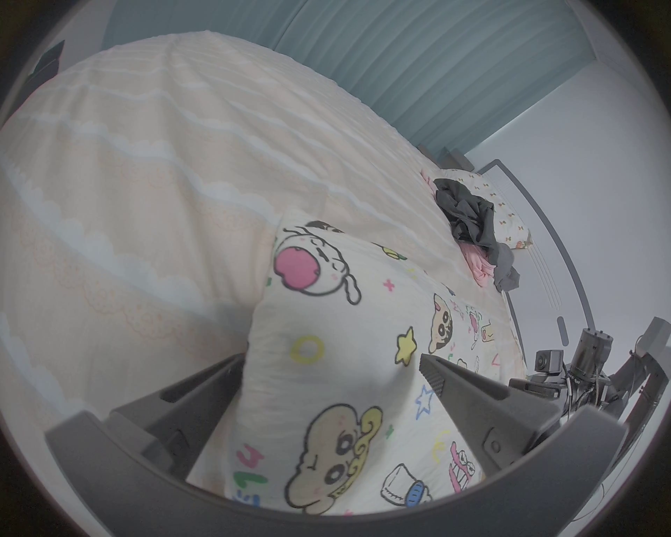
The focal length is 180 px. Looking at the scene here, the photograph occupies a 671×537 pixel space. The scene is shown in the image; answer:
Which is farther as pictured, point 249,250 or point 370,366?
point 249,250

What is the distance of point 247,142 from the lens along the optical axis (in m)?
0.140

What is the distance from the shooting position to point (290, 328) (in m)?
0.068

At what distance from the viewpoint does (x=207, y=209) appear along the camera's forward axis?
0.095 meters

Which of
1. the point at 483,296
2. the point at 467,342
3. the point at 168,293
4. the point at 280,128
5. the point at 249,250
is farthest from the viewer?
the point at 483,296

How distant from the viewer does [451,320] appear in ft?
0.435

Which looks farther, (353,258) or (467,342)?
(467,342)

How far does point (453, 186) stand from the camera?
549mm

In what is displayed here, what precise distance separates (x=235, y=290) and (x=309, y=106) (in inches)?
14.93

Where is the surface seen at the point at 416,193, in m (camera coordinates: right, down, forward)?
(0.190, -0.174, 0.384)

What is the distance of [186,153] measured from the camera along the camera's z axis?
9.7 cm

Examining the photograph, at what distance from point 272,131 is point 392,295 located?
0.211m

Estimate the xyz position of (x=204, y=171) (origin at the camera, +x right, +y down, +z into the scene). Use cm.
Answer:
(-9.3, -6.9, 10.3)

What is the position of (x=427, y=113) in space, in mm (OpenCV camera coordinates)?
(694, -1155, 998)

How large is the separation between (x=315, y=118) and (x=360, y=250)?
293 millimetres

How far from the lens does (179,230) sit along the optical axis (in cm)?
8.0

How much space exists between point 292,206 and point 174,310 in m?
0.110

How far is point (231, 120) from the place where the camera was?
0.454ft

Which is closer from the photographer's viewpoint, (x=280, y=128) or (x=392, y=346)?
(x=392, y=346)

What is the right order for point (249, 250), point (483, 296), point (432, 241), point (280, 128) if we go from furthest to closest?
point (483, 296) > point (432, 241) > point (280, 128) > point (249, 250)

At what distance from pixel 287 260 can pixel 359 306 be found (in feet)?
0.130

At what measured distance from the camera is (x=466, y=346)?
0.152 metres

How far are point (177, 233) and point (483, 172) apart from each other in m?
1.780
